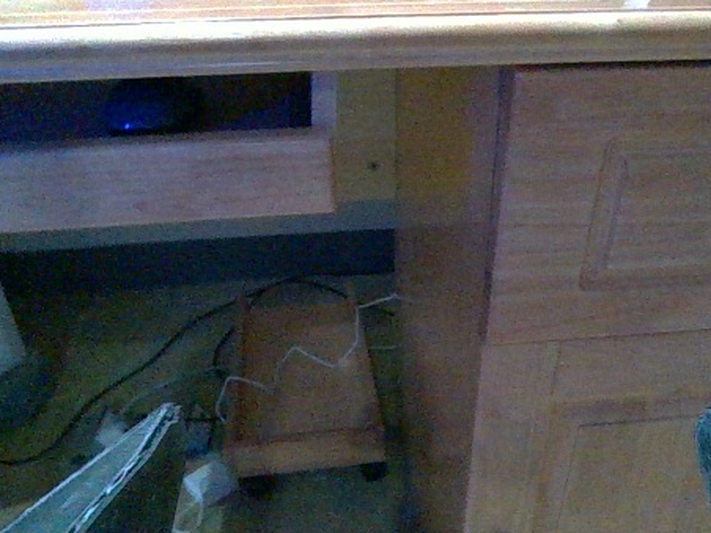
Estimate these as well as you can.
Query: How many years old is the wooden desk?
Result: The photo can't show that.
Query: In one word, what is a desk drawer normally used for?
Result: Storage
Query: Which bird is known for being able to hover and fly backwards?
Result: The hummingbird
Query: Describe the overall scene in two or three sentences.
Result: The view looks under a wooden desk, with a cabinet that has panelled fronts on the right and an open compartment on the upper left. On the floor below is a low wooden stand on casters, with dark and white cables running around and across it. The picture is dim and grainy.
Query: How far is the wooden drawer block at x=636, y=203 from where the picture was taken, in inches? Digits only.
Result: 15.9
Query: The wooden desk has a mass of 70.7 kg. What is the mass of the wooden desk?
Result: 70.7 kg
